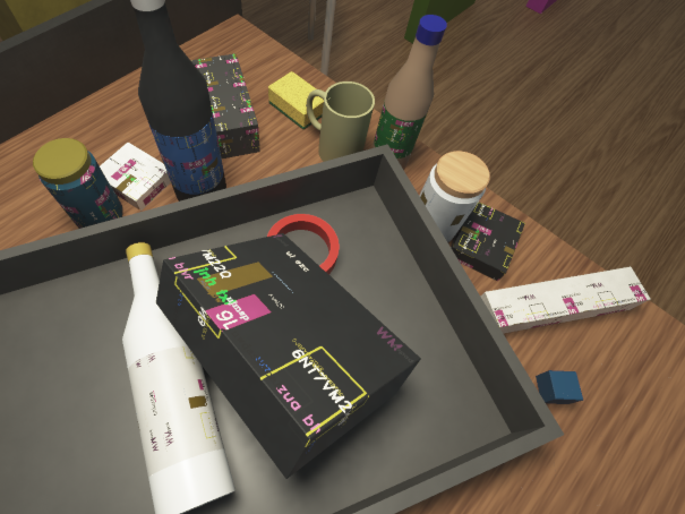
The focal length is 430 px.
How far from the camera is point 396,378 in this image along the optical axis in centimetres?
40.6

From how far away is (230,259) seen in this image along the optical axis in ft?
1.441

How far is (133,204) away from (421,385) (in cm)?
46.1

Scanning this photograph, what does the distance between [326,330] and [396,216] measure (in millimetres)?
258

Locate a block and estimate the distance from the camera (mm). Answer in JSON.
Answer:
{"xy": [559, 387], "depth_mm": 516}

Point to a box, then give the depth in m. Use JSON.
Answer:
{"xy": [487, 241], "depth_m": 0.604}

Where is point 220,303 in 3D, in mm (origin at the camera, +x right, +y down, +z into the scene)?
(-113, 43, 382)

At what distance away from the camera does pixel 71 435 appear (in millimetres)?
446

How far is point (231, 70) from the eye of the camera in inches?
25.86

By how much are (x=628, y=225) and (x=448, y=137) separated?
68.1 cm

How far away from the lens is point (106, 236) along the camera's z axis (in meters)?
0.495

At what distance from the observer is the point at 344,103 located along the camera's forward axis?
638mm

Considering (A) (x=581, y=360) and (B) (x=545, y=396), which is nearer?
(B) (x=545, y=396)

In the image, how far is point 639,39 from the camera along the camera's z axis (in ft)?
6.863

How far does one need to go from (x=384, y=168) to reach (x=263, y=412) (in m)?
0.383

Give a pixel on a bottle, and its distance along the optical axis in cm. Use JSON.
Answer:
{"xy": [174, 97], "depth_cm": 43.1}

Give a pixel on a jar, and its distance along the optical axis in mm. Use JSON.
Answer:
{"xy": [454, 190], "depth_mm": 511}

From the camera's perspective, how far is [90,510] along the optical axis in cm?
41.8

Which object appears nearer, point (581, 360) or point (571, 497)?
point (571, 497)

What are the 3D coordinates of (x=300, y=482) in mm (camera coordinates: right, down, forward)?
(-46, 243, 458)
